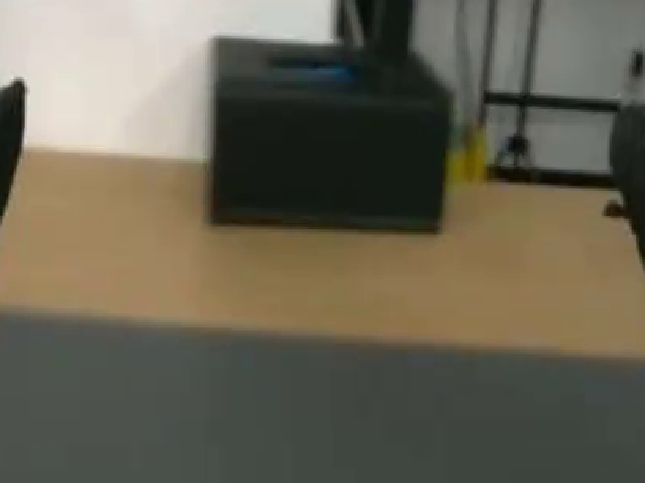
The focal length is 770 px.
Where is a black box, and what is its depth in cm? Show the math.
Position in the image: (328, 133)
Edges: (213, 130), (450, 139)
Span in the image = √((450 - 213)² + (139 - 130)²) = 237 px
Physical span ≈ 19.8 cm
Distance = focal length × physical span / span in the image = 770 × 19.8 / 237 = 64.3 cm
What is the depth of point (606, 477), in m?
0.424
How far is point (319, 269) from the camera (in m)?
0.601
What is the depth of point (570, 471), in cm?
42.6
